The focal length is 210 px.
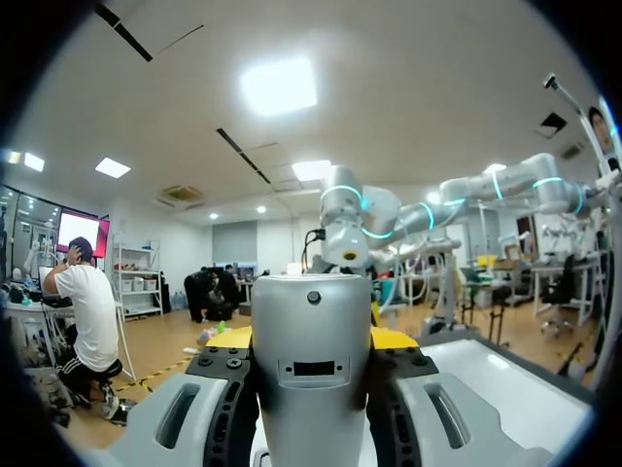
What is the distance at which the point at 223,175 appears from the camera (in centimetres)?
308.5

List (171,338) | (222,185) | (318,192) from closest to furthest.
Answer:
(171,338), (222,185), (318,192)

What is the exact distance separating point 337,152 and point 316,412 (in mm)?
3015

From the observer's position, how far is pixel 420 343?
0.558 meters

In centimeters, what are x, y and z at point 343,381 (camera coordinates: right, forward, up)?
(1.1, 6.8, -5.7)

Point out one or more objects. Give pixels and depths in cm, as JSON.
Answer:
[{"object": "probe", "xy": [311, 390], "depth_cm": 6.7}]

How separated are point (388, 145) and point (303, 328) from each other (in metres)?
3.000

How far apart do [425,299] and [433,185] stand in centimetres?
260.4

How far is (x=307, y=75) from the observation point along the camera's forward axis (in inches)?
52.36

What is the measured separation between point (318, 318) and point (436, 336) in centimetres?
74.7

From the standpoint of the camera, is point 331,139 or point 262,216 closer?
point 331,139

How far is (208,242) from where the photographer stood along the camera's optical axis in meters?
5.490

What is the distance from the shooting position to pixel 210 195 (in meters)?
3.811

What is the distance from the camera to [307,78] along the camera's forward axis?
1.363 m

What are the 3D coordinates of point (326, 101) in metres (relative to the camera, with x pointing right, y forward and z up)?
(0.102, 1.748, 1.412)

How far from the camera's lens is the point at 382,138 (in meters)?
2.400

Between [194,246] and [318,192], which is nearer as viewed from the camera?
[318,192]

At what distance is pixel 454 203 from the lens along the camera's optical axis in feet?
1.938
